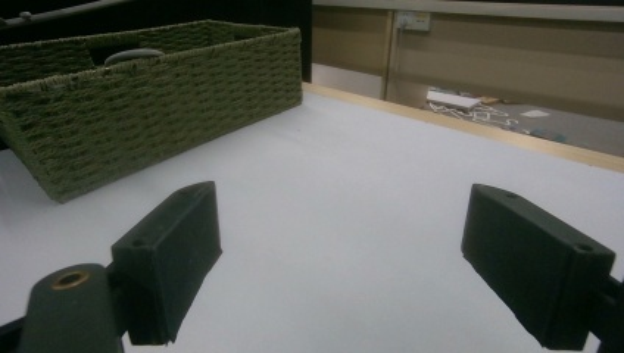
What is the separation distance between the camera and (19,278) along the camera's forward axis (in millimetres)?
248

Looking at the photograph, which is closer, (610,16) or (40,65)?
(40,65)

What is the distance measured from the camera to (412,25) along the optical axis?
1.270m

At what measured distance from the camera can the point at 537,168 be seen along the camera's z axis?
362mm

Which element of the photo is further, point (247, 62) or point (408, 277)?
point (247, 62)

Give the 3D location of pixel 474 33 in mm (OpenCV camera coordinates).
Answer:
(625, -549, 1217)

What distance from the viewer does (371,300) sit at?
0.731ft

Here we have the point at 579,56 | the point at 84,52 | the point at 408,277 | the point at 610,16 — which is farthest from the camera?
the point at 579,56

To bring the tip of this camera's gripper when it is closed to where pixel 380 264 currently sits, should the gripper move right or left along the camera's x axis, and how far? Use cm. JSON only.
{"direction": "right", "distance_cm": 4.5}

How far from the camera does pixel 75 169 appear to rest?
0.328 metres

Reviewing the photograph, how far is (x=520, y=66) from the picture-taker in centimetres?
122.6

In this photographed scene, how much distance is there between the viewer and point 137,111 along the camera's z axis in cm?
35.4

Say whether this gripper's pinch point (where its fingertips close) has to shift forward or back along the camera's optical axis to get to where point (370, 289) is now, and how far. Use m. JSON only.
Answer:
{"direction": "forward", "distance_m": 0.118}

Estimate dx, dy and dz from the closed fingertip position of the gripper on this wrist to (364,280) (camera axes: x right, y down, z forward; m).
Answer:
(0.030, 0.071, 0.125)

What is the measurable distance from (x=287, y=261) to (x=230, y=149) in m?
0.212

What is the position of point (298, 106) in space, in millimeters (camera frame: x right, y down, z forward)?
(-23, -118, 542)

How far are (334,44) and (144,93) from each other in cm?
128.1

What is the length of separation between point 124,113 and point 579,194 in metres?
0.480

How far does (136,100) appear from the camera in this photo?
1.148 feet

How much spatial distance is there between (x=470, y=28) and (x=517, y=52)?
0.197 metres

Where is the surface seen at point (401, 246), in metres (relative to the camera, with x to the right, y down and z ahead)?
(0.074, 0.058, 0.266)

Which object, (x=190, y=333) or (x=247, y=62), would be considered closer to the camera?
(x=190, y=333)

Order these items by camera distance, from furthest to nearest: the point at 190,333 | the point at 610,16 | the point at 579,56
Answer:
the point at 579,56
the point at 610,16
the point at 190,333

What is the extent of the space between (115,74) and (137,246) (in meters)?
0.336

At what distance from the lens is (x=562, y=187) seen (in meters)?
0.328

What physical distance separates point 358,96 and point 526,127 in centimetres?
165.6

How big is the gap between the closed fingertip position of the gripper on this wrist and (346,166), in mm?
265
